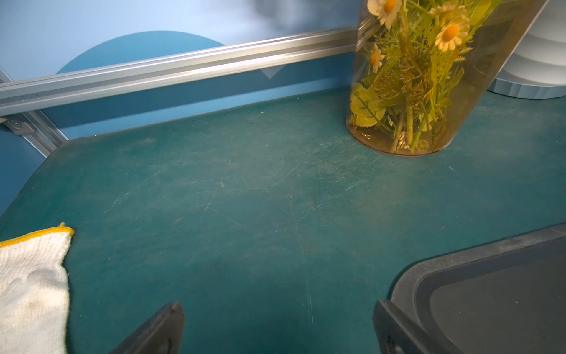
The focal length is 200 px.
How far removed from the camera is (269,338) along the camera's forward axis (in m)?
0.140

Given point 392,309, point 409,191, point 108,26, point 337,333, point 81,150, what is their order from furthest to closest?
point 81,150 > point 108,26 > point 409,191 > point 337,333 > point 392,309

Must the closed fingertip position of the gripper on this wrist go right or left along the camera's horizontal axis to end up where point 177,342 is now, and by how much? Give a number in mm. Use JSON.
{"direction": "left", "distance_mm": 45}

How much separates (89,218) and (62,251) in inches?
1.54

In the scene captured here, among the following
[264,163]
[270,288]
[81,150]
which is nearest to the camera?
[270,288]

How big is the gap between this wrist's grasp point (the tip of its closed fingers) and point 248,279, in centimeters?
7.9

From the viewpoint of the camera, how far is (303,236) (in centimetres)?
18.8

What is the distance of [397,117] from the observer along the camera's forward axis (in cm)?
22.6

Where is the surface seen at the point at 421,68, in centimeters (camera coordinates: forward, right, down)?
(18.8, 13.5, -10.7)

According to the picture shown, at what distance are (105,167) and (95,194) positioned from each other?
0.167 feet

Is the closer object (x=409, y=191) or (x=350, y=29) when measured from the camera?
(x=409, y=191)

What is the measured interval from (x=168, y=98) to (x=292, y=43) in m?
0.226

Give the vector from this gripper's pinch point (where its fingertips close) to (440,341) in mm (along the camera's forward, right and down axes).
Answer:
(36, 107, 44)

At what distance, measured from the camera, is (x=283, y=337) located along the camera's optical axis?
139 millimetres

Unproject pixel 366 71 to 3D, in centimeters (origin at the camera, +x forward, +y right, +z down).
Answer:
(22.4, 9.8, -12.5)

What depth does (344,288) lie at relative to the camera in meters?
0.156

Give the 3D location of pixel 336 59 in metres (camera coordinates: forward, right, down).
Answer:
(0.363, 0.104, -0.222)

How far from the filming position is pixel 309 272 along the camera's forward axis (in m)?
0.167

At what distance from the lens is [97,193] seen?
247 millimetres

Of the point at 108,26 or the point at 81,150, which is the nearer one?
the point at 108,26

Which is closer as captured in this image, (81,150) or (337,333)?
(337,333)

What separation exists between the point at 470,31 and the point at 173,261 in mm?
311

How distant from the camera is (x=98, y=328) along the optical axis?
15.2 centimetres

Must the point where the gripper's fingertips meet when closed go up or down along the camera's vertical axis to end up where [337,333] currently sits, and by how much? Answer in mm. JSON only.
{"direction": "down", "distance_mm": 44}

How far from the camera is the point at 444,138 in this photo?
229 mm

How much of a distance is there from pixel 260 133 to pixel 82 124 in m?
0.320

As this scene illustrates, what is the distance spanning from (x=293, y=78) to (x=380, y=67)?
191mm
